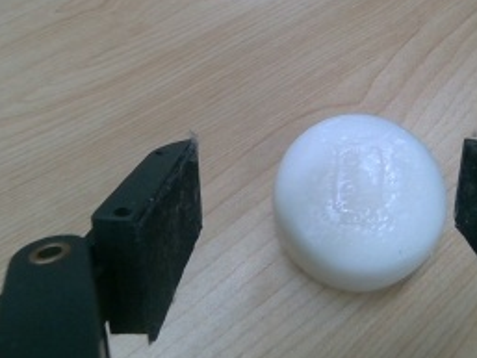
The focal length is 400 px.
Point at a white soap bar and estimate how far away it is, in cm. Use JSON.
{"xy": [359, 182], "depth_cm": 14.4}
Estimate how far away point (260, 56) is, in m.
0.22
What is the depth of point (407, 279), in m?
0.16
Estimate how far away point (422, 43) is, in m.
0.22
